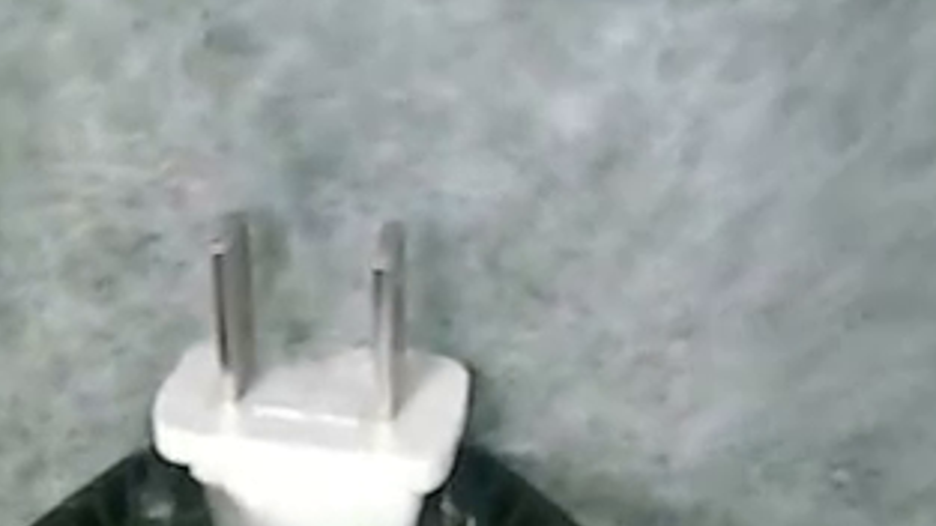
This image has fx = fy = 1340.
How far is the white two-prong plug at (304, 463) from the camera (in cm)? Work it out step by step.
True size ≈ 2.3 cm
Edge pixels: (153, 413), (422, 503)
Apparent size = √((422 − 153)² + (503 − 413)²) = 284 px
Distance = focal length × true size ÷ apparent size = 1340 × 2.3 ÷ 284 = 10.9 cm
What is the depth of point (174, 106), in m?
0.101
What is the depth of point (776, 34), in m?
0.095
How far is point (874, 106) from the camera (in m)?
0.096
